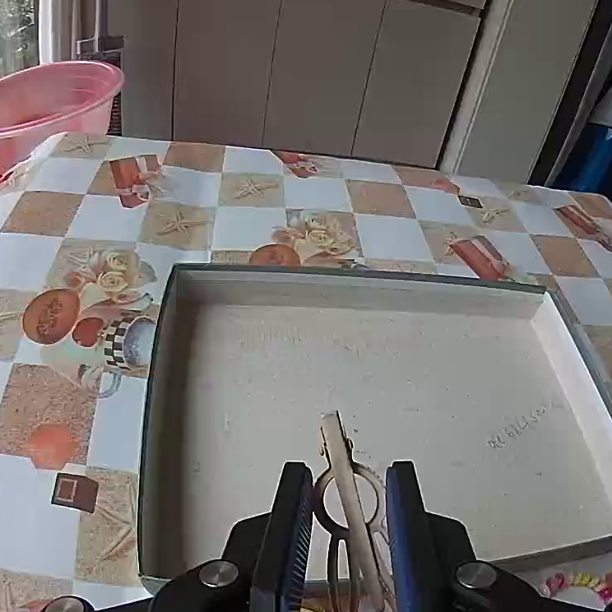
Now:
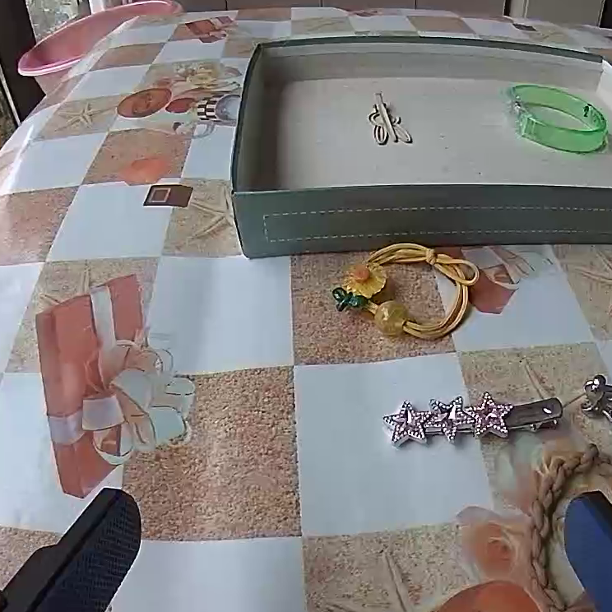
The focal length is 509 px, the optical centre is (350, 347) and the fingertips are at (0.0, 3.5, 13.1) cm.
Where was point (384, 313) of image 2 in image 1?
out of view
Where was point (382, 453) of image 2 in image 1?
out of view
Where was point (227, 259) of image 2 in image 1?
[135, 590]
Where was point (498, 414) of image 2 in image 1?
out of view
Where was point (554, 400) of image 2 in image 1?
out of view
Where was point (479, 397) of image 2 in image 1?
out of view
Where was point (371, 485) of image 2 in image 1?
out of view
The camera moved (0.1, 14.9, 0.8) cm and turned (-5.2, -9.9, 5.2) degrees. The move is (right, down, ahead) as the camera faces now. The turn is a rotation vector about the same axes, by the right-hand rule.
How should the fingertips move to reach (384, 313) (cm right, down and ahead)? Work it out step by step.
Match in image 1: out of view, so can't triangulate
Depth ~ 19.6 cm
Right of the camera = (x - centre x) * depth / focal length = (384 - 350) * 19.6 / 509 = 1.3 cm
Down from the camera = (y - centre y) * depth / focal length = (313 - 347) * 19.6 / 509 = -1.3 cm
Offset = (right, down, depth) - fingertips = (1.3, -1.3, 19.6) - (0.0, 3.5, 13.1) = (1.3, -4.8, 6.5) cm
Between the fingers? no
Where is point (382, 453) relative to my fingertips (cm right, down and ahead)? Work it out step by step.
Match in image 1: out of view, so can't triangulate
Depth ~ 17.0 cm
Right of the camera = (x - centre x) * depth / focal length = (382 - 350) * 17.0 / 509 = 1.1 cm
Down from the camera = (y - centre y) * depth / focal length = (453 - 347) * 17.0 / 509 = 3.5 cm
Offset = (right, down, depth) - fingertips = (1.1, 3.5, 17.0) - (0.0, 3.5, 13.1) = (1.1, 0.0, 3.9) cm
Between the fingers? no
